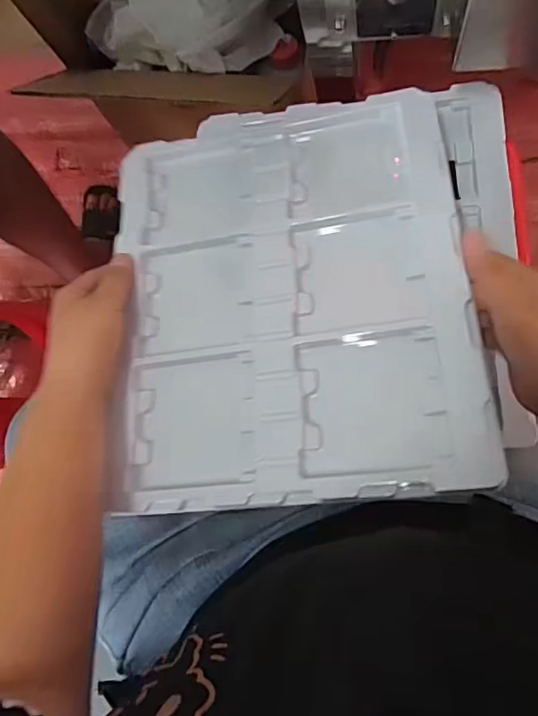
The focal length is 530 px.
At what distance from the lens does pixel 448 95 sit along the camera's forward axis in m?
0.446

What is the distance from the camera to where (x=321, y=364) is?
15.02 inches

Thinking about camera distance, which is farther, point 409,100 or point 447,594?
point 409,100

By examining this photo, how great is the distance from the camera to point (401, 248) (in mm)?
386

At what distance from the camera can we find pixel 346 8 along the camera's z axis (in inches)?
15.16

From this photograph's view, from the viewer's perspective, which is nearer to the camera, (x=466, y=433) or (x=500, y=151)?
(x=466, y=433)

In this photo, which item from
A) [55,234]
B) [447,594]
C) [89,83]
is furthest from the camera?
[55,234]

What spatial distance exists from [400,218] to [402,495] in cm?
20.0

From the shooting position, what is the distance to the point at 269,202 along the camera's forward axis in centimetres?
42.9

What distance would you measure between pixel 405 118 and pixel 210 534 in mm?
371

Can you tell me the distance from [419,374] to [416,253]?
9.0 centimetres

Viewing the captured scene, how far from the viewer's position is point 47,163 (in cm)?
105.7

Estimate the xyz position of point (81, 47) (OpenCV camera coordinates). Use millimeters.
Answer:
(-286, -477, 792)

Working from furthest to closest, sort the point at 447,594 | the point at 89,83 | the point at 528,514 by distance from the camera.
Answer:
the point at 89,83 > the point at 528,514 > the point at 447,594

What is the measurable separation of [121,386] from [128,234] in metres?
0.135

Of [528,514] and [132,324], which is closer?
[528,514]

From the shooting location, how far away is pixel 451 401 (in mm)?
341

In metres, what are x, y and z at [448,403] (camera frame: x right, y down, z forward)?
(0.116, 0.029, 0.341)

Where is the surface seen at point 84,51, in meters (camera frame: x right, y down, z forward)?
(-0.284, -0.473, 0.797)

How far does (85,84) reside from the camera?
0.766 meters

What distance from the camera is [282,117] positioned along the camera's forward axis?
466 mm

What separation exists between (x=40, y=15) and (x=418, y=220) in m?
0.657
